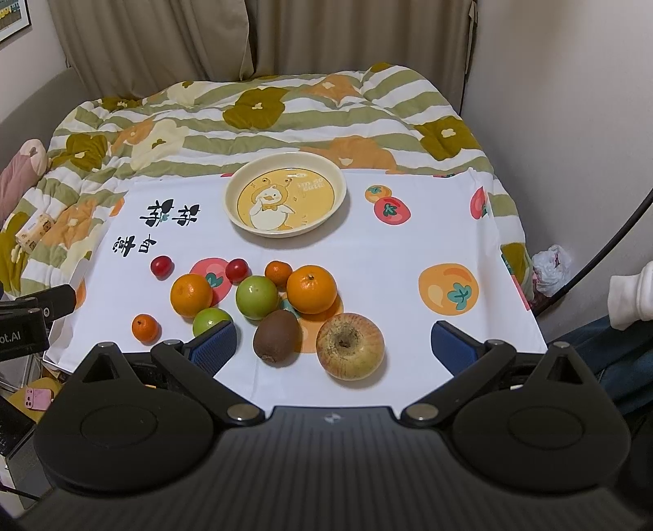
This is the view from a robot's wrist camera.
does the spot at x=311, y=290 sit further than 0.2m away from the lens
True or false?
True
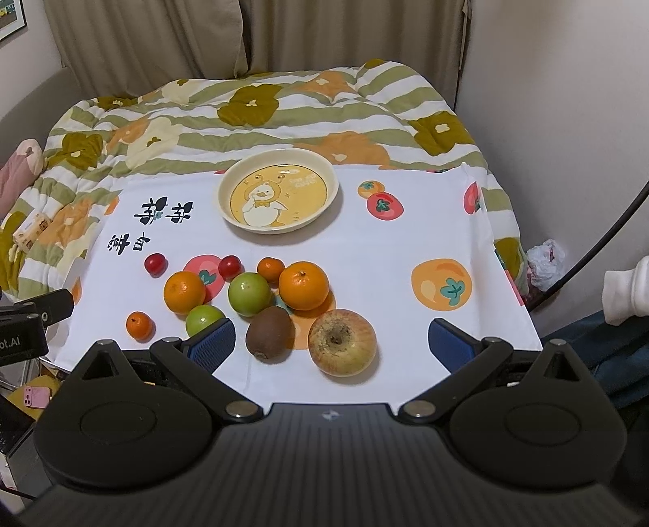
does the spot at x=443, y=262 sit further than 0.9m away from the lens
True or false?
False
